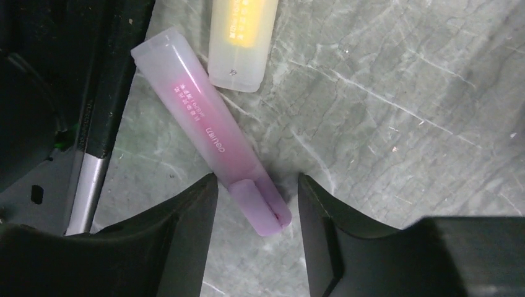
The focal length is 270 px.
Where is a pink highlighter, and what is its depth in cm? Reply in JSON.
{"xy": [204, 130], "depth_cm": 12.2}
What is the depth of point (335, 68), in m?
0.118
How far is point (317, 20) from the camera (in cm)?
10.8
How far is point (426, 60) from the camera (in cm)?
11.5
